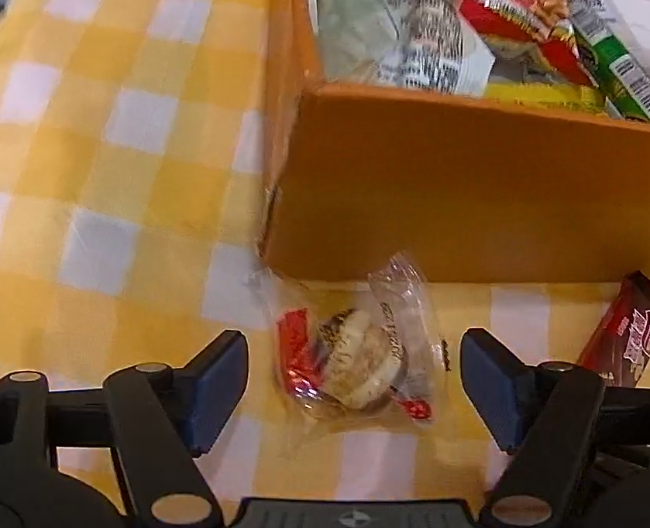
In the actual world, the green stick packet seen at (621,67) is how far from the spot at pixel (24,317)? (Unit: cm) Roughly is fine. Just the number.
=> 28
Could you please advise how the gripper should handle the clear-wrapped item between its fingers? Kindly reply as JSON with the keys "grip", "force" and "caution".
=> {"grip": "close both fingers evenly on the sides of the item", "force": "gentle", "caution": "avoid crushing the contents or tearing the thin wrapper"}
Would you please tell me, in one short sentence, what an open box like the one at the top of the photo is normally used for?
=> It is normally used for holding and storing items together.
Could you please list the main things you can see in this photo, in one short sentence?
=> I can see a checked cloth, an open box holding several packets, a clear-wrapped item, a dark red packet and two black gripper fingers.
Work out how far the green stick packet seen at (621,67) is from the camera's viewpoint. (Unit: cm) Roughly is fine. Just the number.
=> 23
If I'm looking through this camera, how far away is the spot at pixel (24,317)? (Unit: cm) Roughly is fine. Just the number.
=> 19
